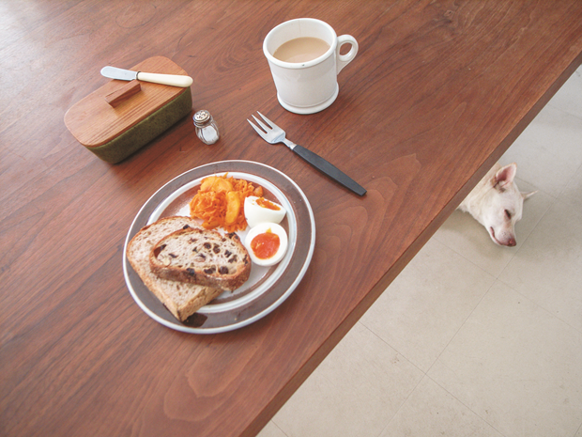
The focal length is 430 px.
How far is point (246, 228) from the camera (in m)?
0.54
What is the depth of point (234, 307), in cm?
47.8
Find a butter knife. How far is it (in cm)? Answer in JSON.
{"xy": [146, 77], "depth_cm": 62.1}
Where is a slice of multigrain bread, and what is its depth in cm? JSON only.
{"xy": [162, 287], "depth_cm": 49.5}
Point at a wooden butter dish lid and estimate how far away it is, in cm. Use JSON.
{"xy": [121, 104], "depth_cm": 60.4}
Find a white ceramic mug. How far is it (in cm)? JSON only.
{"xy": [311, 73], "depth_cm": 56.4}
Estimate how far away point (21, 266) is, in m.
0.57
